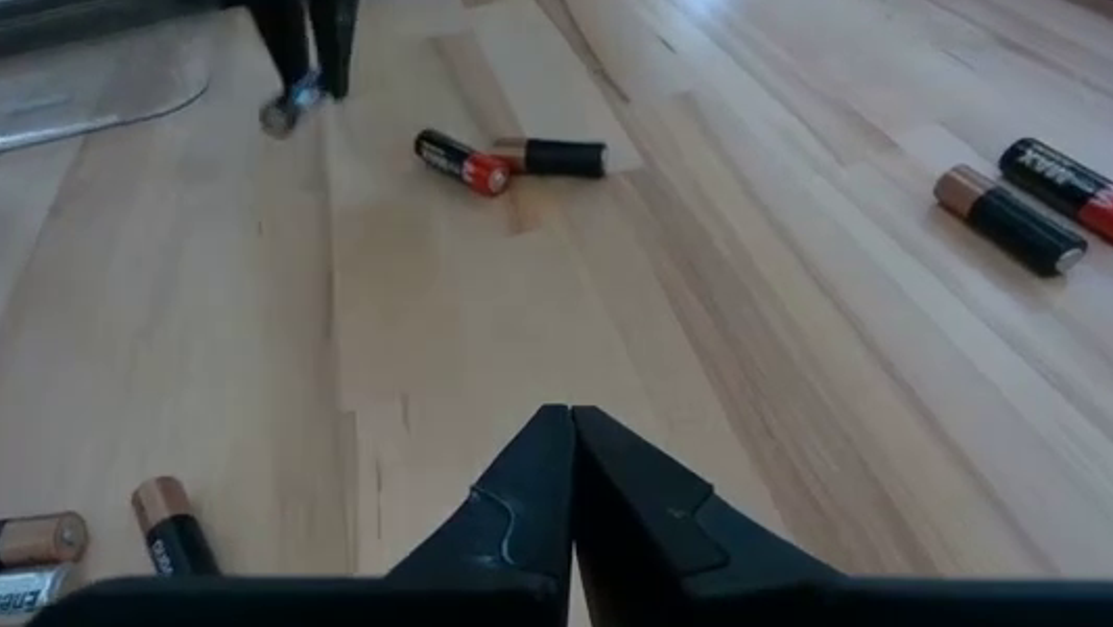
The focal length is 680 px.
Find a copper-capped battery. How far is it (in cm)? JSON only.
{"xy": [974, 197], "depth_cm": 22.7}
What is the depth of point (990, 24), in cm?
32.5
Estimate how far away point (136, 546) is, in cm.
19.0
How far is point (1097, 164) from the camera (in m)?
0.24
